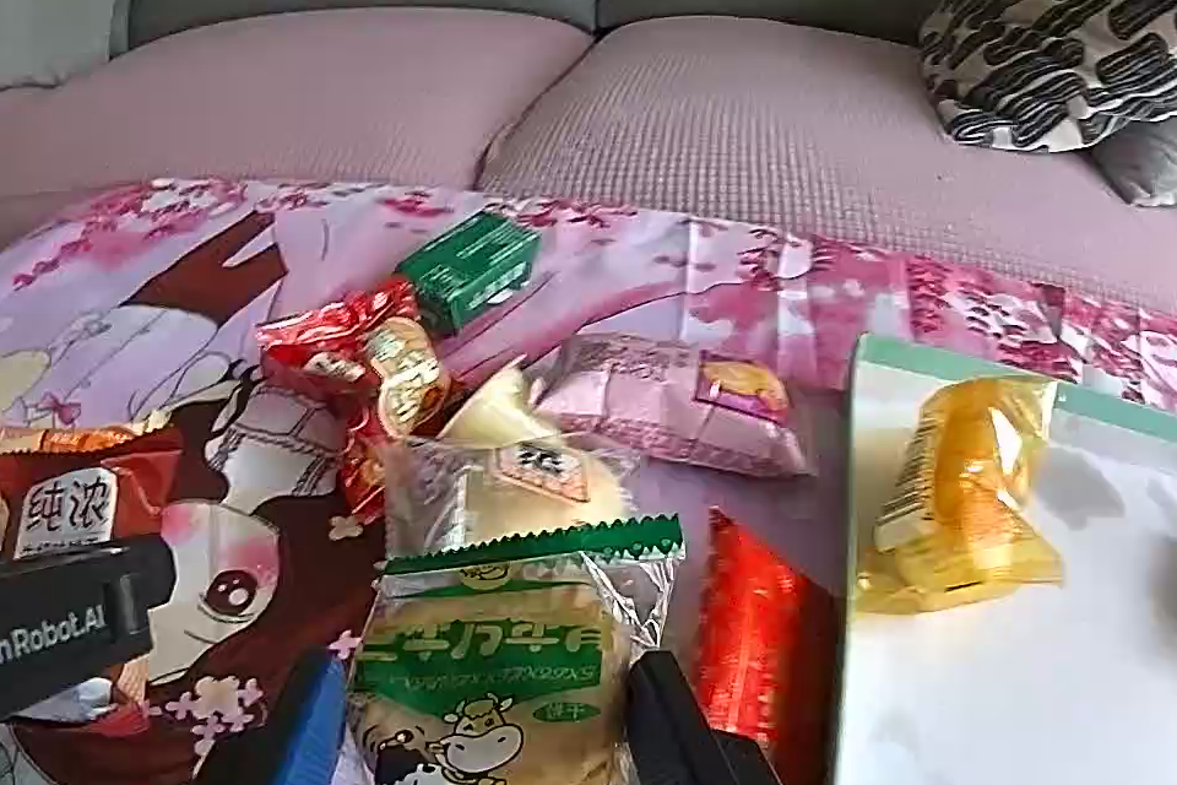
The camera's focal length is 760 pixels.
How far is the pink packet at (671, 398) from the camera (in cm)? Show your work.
True span: about 4.3 cm
Opposite edges: (659, 460), (683, 347)
Apparent span = sqrt((683 - 659)^2 + (460 - 347)^2) = 116 px
Depth = focal length * true span / apparent span = 760 * 4.3 / 116 = 28.2 cm
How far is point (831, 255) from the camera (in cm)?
37.7
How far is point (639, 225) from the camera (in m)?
0.409
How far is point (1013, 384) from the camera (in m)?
0.219
